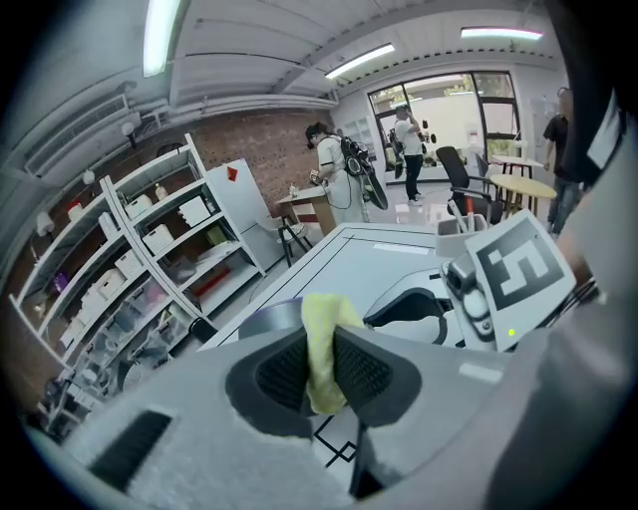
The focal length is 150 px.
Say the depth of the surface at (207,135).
Approximately 65.4 inches.
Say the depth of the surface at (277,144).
Approximately 102.0 inches.
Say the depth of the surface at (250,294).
Approximately 69.9 inches.
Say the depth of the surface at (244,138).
Approximately 82.7 inches.
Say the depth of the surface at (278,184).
Approximately 108.4 inches.
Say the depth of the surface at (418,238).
Approximately 17.0 inches.
